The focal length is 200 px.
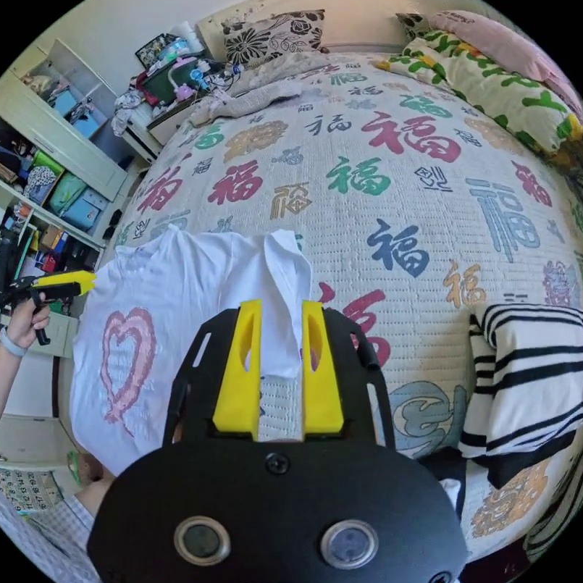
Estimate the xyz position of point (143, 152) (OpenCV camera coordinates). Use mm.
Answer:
(-1298, -1292, 1285)

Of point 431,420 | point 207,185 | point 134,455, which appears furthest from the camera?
point 207,185

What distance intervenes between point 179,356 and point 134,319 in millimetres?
171

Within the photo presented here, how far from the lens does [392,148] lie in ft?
1.056

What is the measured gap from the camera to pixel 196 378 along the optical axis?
6.8 cm

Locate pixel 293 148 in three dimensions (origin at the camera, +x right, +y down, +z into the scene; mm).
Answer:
(9, -319, 393)

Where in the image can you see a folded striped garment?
(534,375)

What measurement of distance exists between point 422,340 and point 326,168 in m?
0.325

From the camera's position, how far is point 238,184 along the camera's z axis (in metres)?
0.399

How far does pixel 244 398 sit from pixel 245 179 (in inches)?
17.45

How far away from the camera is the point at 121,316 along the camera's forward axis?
1.222 feet

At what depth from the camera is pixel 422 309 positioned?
22.5cm

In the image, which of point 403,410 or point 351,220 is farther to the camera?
point 351,220

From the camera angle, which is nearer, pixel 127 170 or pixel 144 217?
pixel 144 217

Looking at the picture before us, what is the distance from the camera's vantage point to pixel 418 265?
24.3 centimetres

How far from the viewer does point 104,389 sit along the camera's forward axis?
324mm

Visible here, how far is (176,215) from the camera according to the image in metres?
0.431

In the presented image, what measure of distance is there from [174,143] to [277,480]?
3.631ft

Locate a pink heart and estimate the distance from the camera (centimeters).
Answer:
(124, 359), 33.0 centimeters
